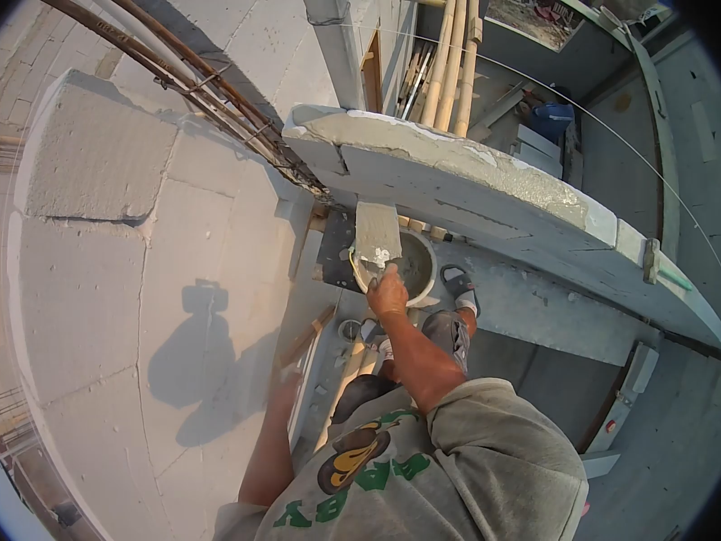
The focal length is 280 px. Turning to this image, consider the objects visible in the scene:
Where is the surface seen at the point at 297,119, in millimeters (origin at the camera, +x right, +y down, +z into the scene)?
(-110, -271, 435)

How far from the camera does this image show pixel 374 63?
1351mm

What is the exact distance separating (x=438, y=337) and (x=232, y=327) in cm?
51.1

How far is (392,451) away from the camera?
246 mm

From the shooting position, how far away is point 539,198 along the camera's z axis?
1.336 ft

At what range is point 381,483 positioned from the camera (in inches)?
7.77

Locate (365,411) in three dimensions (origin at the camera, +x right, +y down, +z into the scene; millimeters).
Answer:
(13, 299, 536)

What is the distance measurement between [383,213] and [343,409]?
0.538 meters

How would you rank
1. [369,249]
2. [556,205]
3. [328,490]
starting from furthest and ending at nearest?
[369,249], [556,205], [328,490]

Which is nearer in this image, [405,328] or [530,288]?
[405,328]

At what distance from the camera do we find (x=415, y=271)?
104.4 cm

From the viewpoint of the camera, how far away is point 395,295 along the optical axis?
563 millimetres

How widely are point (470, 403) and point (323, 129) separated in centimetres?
46.4

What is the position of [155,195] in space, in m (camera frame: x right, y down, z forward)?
(-0.271, -0.103, 0.286)

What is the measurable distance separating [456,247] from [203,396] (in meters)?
1.064

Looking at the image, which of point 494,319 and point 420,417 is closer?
point 420,417

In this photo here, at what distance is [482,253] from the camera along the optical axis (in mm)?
1124

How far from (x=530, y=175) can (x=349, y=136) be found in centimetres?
32.6

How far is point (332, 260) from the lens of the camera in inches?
46.44

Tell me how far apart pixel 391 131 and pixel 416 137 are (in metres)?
0.043

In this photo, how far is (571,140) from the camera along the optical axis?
2.862 m

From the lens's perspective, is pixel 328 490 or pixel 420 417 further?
pixel 420 417

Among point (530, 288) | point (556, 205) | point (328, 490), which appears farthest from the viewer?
point (530, 288)
